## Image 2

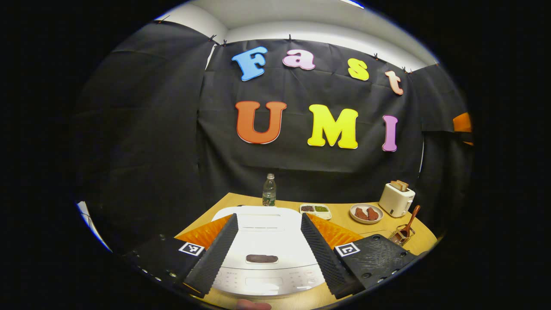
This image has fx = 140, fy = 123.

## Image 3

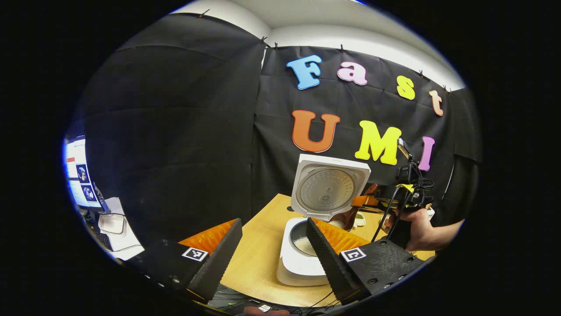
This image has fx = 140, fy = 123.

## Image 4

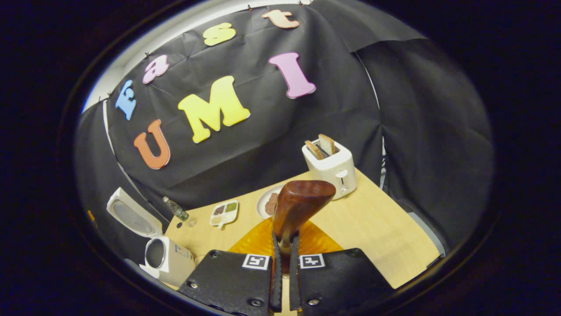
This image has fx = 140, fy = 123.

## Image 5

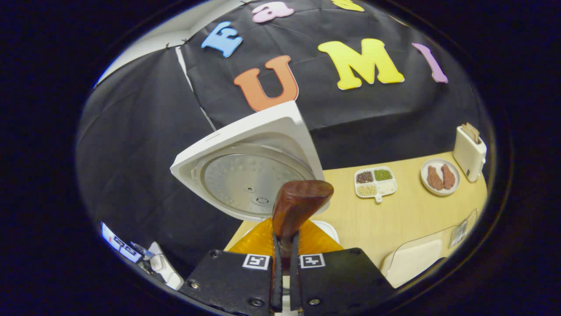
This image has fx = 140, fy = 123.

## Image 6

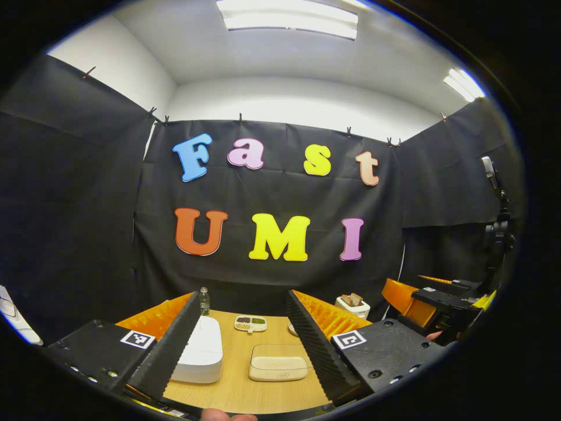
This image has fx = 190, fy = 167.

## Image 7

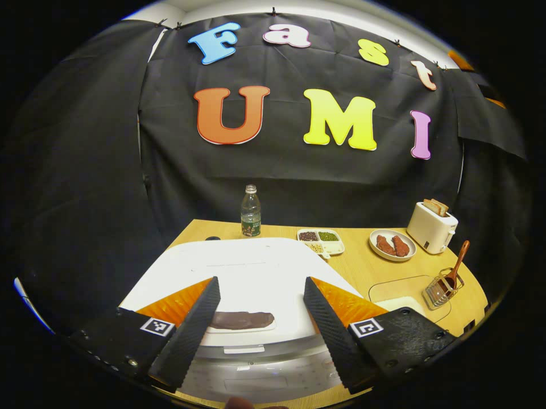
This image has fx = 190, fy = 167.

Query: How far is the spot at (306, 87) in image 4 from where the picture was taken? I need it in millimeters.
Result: Approximately 646 millimetres
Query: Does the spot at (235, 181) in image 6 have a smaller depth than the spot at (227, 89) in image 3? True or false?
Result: False
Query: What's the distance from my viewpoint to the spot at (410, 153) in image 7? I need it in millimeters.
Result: Approximately 661 millimetres
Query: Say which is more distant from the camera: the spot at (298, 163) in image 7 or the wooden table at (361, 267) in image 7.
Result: The spot at (298, 163) in image 7
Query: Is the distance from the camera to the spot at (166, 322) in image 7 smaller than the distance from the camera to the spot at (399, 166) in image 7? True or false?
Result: True
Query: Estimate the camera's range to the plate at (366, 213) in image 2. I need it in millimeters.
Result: Approximately 511 millimetres
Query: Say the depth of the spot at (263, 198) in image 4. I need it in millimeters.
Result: Approximately 594 millimetres
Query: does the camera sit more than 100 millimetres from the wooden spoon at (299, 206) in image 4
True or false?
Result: False
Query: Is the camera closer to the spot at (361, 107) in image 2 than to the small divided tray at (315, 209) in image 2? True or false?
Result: False
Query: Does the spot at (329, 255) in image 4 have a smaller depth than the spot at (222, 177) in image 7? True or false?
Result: True
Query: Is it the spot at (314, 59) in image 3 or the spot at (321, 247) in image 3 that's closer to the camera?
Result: The spot at (321, 247) in image 3
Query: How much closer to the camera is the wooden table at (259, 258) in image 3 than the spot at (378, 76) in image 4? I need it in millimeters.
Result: 176 millimetres
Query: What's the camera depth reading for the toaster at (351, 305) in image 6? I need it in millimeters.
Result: Approximately 695 millimetres
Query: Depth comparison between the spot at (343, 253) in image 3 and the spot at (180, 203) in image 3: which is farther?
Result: The spot at (180, 203) in image 3
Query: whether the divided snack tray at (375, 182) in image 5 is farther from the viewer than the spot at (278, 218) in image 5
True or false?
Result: True
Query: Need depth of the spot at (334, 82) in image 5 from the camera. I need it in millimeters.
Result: Approximately 520 millimetres
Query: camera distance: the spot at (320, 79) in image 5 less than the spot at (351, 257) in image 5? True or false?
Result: False
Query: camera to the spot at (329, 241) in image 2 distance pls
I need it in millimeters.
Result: Approximately 82 millimetres
